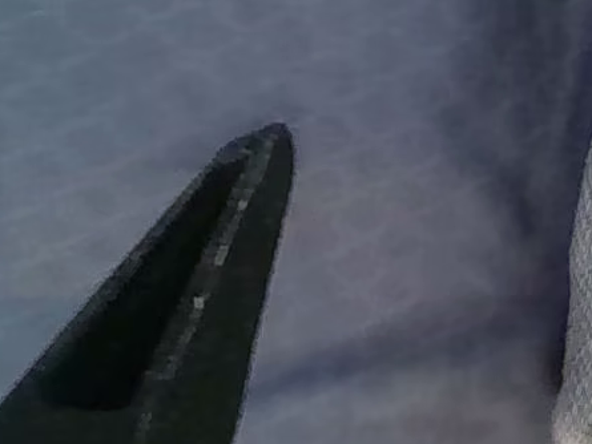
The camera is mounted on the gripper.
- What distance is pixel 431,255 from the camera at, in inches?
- About 5.6in.
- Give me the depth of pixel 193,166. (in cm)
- Close to 13.9cm.
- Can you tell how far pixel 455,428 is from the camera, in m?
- That's 0.149m.
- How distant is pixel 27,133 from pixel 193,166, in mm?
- 23mm
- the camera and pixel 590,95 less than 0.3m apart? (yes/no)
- yes
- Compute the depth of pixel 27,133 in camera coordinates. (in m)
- Roughly 0.137m from the viewpoint.
